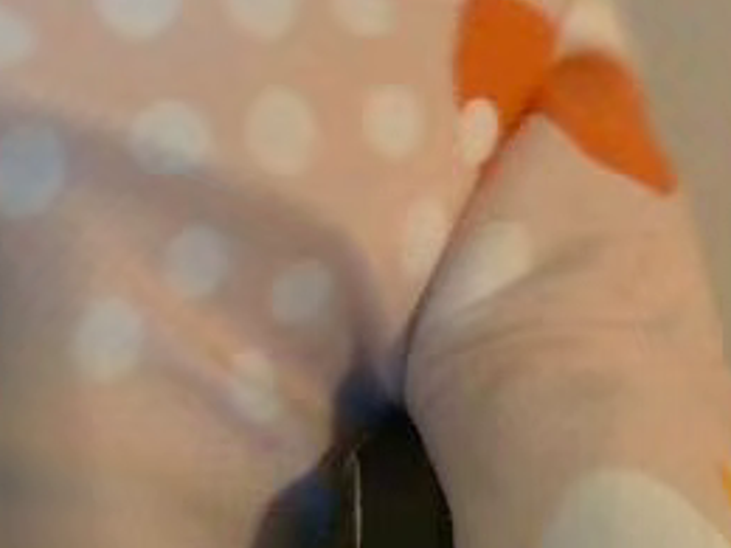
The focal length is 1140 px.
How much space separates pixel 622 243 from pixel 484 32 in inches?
0.97

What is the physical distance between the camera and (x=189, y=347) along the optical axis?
8.8cm

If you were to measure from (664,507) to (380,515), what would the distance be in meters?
0.022

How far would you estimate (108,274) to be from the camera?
0.086 meters

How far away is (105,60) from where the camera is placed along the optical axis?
8.9cm

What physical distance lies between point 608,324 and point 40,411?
44 millimetres

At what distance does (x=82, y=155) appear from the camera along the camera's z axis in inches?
3.39

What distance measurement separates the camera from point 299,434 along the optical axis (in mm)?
92

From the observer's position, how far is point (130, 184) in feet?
0.288

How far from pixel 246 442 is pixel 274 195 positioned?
0.020 meters

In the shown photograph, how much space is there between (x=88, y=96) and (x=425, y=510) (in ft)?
0.132

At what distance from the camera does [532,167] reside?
102mm

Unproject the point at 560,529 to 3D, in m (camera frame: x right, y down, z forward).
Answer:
(0.012, 0.016, 0.070)

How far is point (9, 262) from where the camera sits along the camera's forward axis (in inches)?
3.27

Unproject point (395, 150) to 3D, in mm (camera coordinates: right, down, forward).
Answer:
(3, -11, 99)

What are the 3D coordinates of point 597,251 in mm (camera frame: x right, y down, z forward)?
(20, -2, 99)

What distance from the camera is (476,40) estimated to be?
0.356 feet
